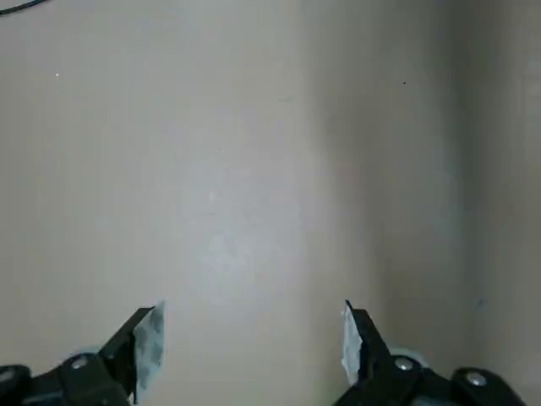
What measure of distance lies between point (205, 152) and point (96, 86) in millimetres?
203

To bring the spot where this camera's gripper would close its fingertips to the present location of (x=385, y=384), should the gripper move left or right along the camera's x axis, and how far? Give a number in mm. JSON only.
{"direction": "right", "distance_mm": 38}

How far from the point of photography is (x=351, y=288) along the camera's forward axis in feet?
1.874

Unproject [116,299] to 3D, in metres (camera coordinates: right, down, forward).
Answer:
(-0.287, 0.168, 0.600)

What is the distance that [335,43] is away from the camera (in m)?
0.490

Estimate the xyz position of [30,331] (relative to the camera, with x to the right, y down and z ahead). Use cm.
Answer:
(-46.4, 23.9, 62.3)

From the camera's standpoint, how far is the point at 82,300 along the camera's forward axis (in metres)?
0.604

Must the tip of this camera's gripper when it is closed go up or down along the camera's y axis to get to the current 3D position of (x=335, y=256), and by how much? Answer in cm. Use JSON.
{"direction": "down", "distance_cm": 3.3}

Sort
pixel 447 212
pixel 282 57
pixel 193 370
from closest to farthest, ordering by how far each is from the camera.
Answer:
pixel 282 57, pixel 447 212, pixel 193 370

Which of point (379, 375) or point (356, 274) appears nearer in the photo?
point (379, 375)

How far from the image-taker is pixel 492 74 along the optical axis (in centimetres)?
48.6

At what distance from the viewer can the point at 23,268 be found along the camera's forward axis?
0.595 meters

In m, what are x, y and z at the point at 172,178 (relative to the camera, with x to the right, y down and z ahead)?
(-0.165, -0.048, 0.547)

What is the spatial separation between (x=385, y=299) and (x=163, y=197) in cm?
42.2

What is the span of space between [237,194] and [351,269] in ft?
0.766

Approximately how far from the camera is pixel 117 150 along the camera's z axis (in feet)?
1.777

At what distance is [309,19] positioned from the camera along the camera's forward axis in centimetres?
48.4

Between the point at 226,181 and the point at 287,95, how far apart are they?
0.168m

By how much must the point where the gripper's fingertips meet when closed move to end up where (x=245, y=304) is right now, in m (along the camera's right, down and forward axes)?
(-0.039, 0.124, 0.433)

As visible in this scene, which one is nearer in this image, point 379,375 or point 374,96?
point 379,375

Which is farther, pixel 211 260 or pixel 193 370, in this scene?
pixel 193 370

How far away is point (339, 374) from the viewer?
1.996ft

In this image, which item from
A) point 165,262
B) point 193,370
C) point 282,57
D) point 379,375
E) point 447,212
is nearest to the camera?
point 379,375

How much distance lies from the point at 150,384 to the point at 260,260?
0.339 m

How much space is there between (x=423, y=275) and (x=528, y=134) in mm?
272

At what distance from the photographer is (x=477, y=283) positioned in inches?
21.92

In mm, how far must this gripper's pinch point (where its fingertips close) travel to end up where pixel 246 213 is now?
401
